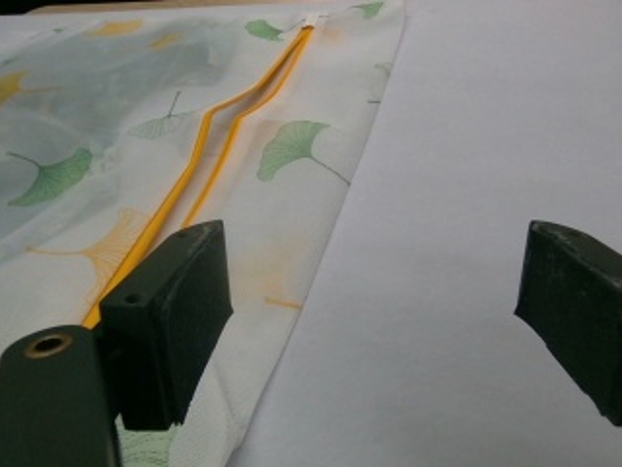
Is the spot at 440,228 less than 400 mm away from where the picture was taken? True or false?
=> True.
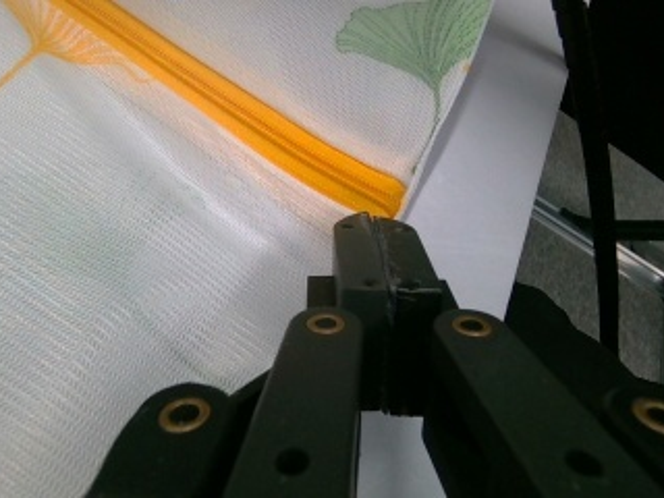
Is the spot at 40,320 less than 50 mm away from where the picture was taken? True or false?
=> False.
